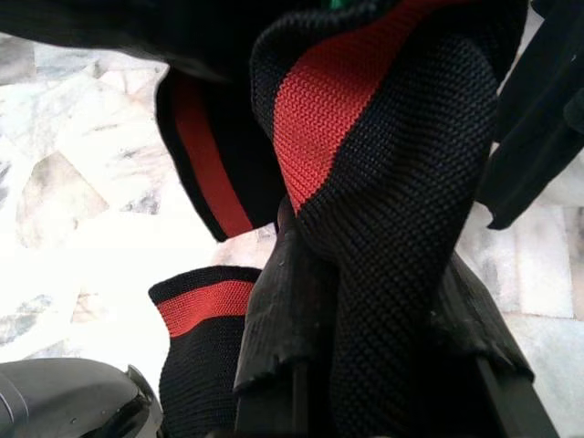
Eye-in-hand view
camera range to the spot at pixel (123, 331): 865 millimetres
depth of the spot at pixel (514, 269): 876 millimetres
distance from camera to the spot at pixel (276, 142): 62 millimetres
depth of the spot at pixel (135, 341): 850 millimetres
